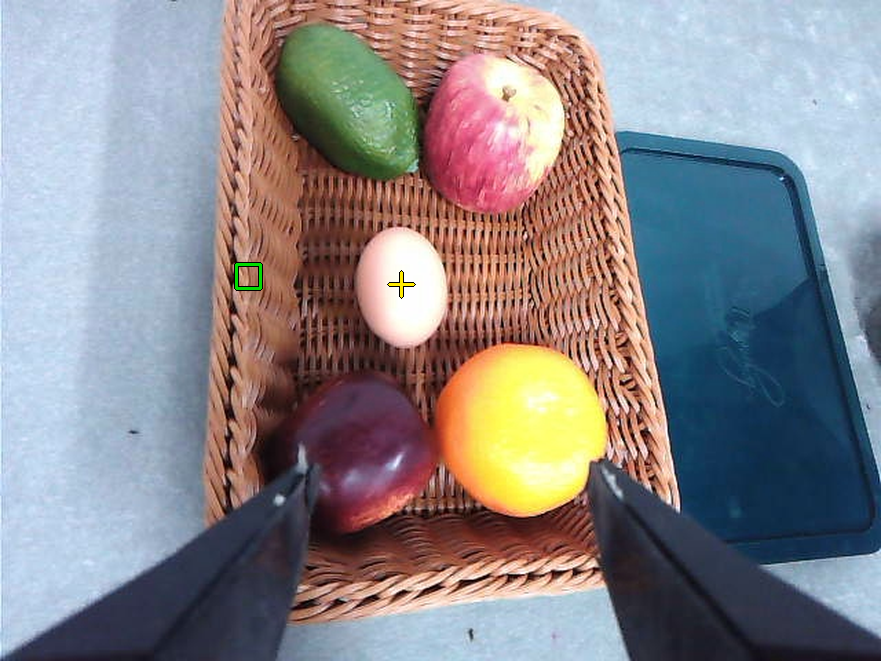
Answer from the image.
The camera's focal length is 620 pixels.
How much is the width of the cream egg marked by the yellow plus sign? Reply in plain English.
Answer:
Best guess: 4.4 cm.
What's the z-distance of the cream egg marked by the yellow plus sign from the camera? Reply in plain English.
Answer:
Depth: 29.1 cm.
